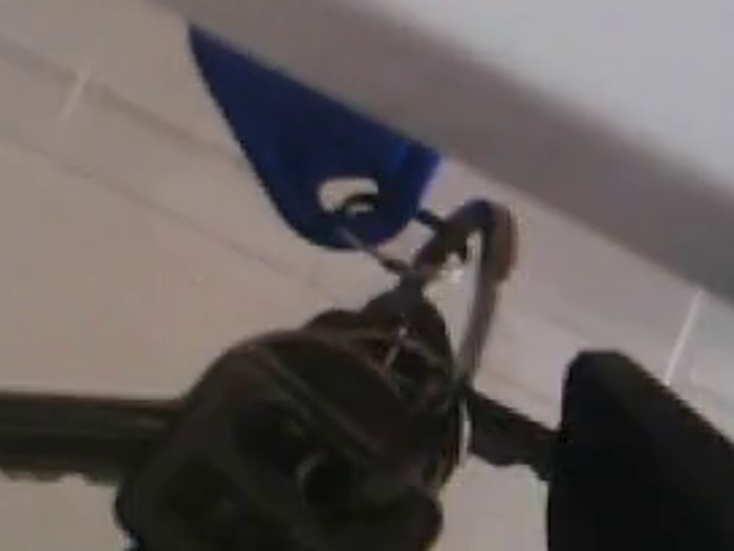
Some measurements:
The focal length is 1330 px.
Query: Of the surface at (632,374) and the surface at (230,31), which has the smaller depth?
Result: The surface at (230,31)
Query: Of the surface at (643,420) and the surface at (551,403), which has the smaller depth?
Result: The surface at (643,420)
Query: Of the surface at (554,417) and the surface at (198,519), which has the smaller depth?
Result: The surface at (198,519)
